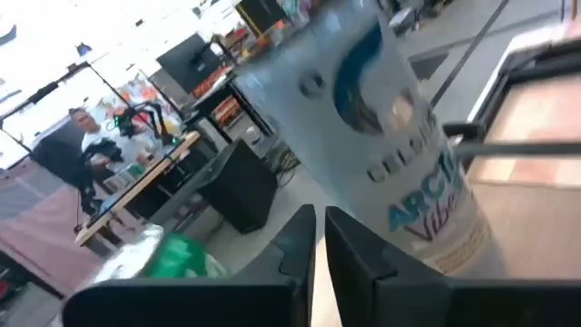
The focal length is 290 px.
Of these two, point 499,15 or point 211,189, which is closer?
point 211,189

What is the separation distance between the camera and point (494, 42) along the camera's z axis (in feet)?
7.332

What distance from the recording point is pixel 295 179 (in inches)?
100.52

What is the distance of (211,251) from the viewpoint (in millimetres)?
2507

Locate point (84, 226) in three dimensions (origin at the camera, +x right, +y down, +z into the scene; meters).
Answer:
(-1.629, 0.473, 2.277)

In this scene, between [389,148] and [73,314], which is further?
[389,148]

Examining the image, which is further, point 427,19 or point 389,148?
point 427,19

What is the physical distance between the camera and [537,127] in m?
0.380

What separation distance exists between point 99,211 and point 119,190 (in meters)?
0.224

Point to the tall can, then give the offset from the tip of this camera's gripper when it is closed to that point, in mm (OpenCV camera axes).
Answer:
(390,136), offset (23, -29, -9)

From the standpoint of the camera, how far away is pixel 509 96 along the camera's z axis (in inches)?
17.93

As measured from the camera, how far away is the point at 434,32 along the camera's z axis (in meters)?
3.084

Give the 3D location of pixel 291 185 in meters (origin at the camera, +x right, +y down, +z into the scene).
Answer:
(-0.010, 0.167, 2.515)

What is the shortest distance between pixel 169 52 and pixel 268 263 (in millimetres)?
3083

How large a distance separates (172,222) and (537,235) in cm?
279.5

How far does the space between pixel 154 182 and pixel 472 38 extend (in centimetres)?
302.7

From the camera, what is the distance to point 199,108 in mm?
3022

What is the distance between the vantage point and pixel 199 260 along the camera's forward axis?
0.138m
